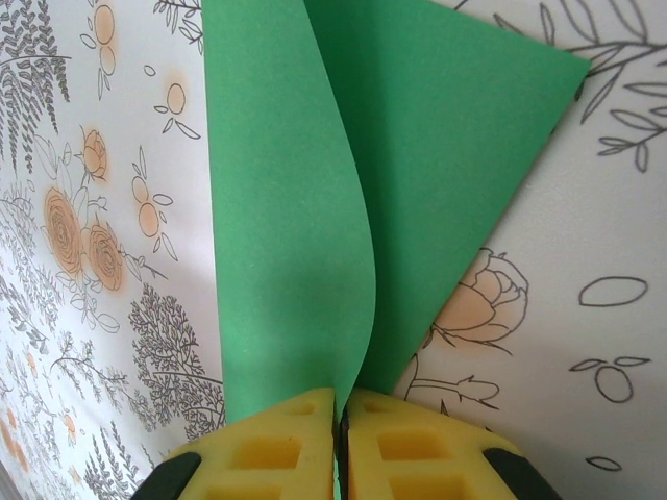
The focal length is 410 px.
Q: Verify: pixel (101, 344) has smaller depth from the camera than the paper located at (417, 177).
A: no
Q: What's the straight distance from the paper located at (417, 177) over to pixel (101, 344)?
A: Just about 0.173 meters.
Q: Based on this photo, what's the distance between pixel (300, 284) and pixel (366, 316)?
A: About 0.016 meters apart.
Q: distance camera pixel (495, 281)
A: Around 0.066 meters.
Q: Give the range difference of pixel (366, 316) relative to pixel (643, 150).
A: Just about 0.030 meters.
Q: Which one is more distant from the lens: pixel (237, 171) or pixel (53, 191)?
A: Pixel (53, 191) is the more distant one.
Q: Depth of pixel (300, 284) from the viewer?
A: That's 0.088 meters.
